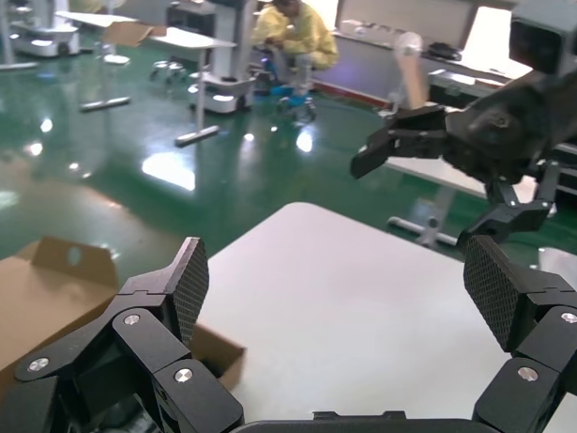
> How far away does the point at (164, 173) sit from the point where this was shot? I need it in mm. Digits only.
2577
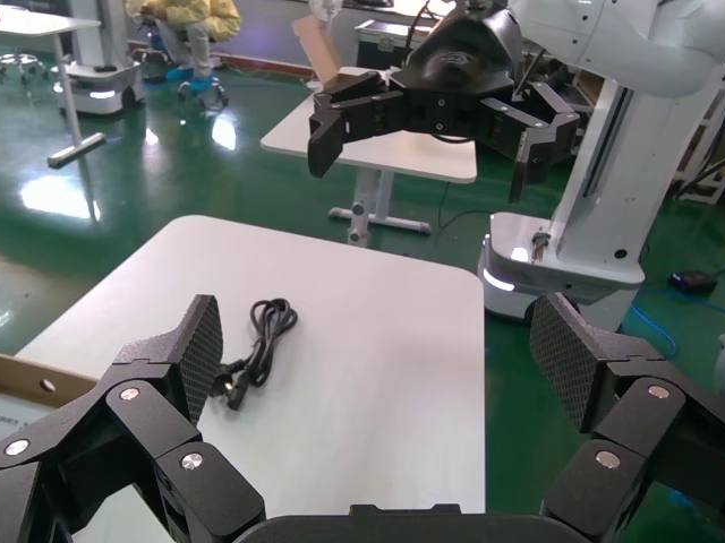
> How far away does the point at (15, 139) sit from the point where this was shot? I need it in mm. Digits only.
2929
